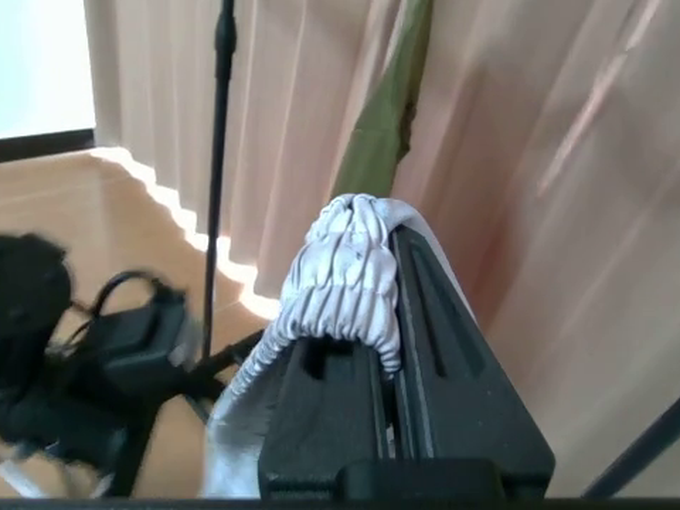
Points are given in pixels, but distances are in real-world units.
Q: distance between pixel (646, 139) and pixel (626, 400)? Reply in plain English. I'd say 37.5 centimeters.
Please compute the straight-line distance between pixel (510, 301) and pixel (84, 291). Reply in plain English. 107.3 centimeters or so.
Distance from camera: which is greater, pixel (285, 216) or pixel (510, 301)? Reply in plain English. Pixel (285, 216) lies farther out.
